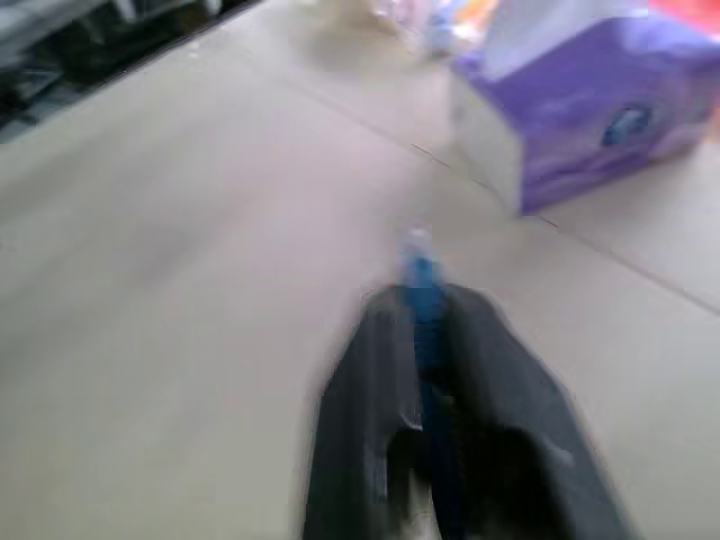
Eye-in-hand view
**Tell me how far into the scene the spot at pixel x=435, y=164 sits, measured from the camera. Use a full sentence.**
From the lens, the spot at pixel x=435, y=164 is about 30.3 centimetres away.

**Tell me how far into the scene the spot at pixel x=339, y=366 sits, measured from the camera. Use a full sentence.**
From the lens, the spot at pixel x=339, y=366 is about 7.1 centimetres away.

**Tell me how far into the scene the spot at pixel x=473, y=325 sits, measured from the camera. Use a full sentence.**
From the lens, the spot at pixel x=473, y=325 is about 7.3 centimetres away.

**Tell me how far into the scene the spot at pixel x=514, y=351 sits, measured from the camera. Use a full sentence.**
From the lens, the spot at pixel x=514, y=351 is about 6.9 centimetres away.

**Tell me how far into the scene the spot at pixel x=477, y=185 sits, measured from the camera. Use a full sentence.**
From the lens, the spot at pixel x=477, y=185 is about 28.2 centimetres away.

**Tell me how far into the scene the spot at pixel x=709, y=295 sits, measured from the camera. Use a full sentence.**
From the lens, the spot at pixel x=709, y=295 is about 20.3 centimetres away.

